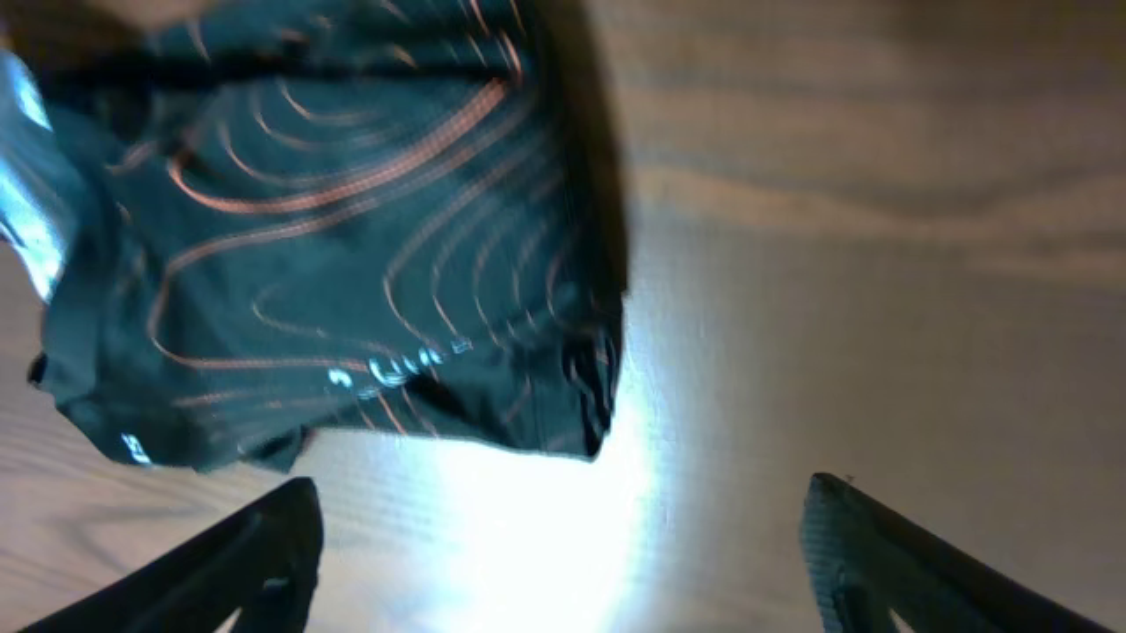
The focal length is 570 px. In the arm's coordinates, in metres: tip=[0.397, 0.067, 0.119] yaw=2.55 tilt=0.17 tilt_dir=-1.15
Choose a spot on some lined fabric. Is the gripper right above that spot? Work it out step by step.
Lined fabric: at (338, 273)
Spot straight below the gripper: (608, 304)
Offset right in the picture ≈ -0.087 m
Offset up in the picture ≈ 0.014 m
Picture right, in the arm's axes = (cos(yaw), sin(yaw)) = (cos(2.55), sin(2.55)) = (-0.830, 0.558)
Picture up, in the arm's axes = (-sin(yaw), cos(yaw)) = (-0.558, -0.830)
Move = offset right × picture right + offset up × picture up = -0.087 × (-0.830, 0.558) + 0.014 × (-0.558, -0.830) = (0.064, -0.060) m
Goal = tip + move = (0.397, 0.067) + (0.064, -0.060) = (0.461, 0.007) m
Distance to move = √(0.064² + (-0.060)²) = 0.088 m
Lined up (within 0.02 m)? 0.088 ≥ 0.02, so no
